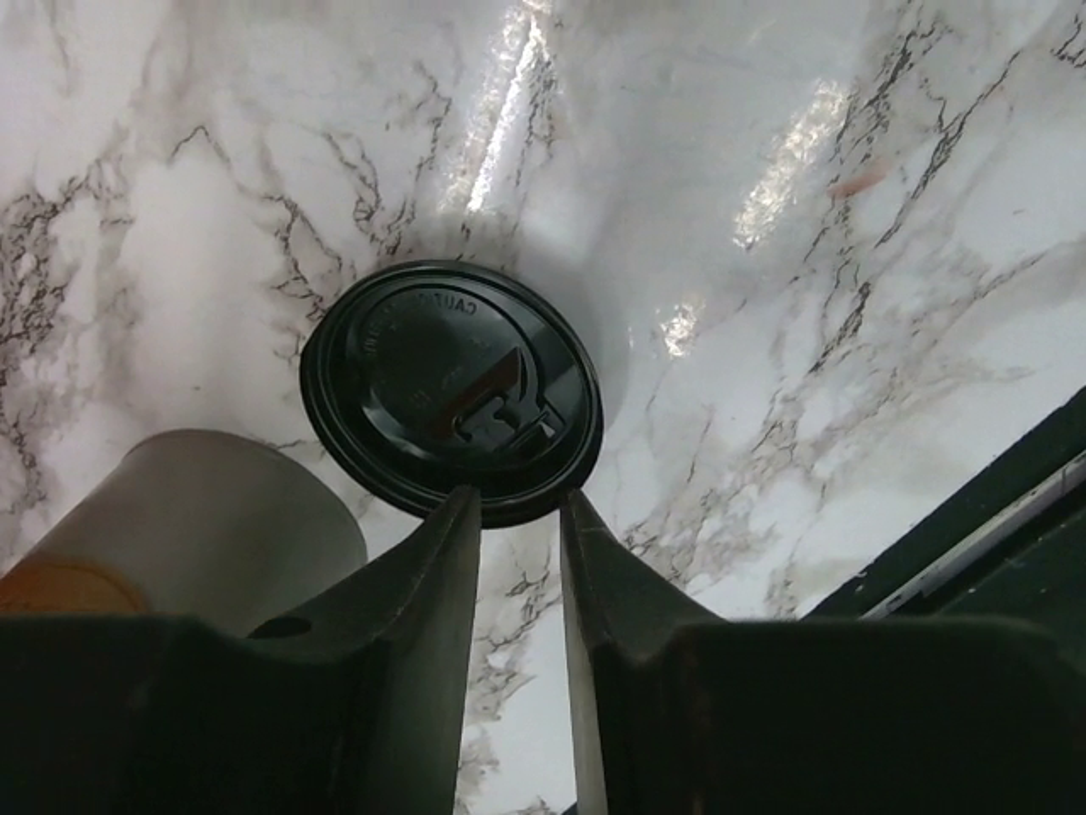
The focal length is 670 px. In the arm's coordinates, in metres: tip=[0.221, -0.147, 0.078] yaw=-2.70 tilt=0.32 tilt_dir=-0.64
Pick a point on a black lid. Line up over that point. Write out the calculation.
Black lid: at (450, 391)
Going straight down, the gripper lands at: (557, 365)
Offset right in the picture ~ -0.034 m
Offset up in the picture ~ -0.011 m
Picture right, in the arm's axes = (cos(yaw), sin(yaw)) = (cos(-2.70), sin(-2.70)) = (-0.904, -0.427)
Picture up, in the arm's axes = (-sin(yaw), cos(yaw)) = (0.427, -0.904)
Move = offset right * picture right + offset up * picture up = -0.034 * (-0.904, -0.427) + (-0.011) * (0.427, -0.904) = (0.026, 0.024) m
Goal = tip + move = (0.221, -0.147) + (0.026, 0.024) = (0.247, -0.123) m
Length of the move = sqrt(0.026**2 + 0.024**2) = 0.035 m
Lined up already (within 0.02 m)? 0.035 >= 0.02, so no
